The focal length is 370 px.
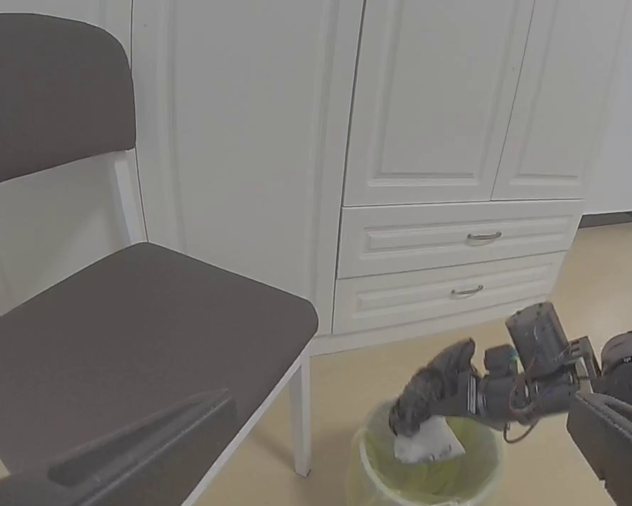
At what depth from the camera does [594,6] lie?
0.621m

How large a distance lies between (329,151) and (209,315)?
40.0cm

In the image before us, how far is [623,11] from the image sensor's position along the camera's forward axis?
24.92 inches

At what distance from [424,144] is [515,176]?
11.76 inches

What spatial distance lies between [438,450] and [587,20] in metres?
1.007

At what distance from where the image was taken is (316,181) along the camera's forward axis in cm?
74.4

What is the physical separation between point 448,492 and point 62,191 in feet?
2.925

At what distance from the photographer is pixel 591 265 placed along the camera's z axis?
4.785 feet

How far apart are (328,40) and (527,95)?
1.646 feet

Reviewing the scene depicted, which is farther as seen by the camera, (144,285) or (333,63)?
(333,63)

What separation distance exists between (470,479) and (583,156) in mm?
903

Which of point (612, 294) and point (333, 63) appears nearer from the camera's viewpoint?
point (333, 63)

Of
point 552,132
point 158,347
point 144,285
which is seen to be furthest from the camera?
point 552,132

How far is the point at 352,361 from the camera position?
1.002 metres

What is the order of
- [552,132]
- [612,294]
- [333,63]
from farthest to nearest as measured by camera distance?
[612,294]
[552,132]
[333,63]

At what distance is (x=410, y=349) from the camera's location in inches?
40.89

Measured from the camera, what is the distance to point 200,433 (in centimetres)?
8.5

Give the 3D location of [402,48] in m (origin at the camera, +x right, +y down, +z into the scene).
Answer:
(0.155, -0.395, 0.630)

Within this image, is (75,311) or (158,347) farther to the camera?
(75,311)

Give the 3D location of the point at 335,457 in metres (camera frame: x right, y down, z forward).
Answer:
(0.027, 0.441, 0.752)

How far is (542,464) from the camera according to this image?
67.9 centimetres

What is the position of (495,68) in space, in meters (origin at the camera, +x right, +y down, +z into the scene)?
(0.384, -0.407, 0.682)

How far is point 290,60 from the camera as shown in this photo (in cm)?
61.0
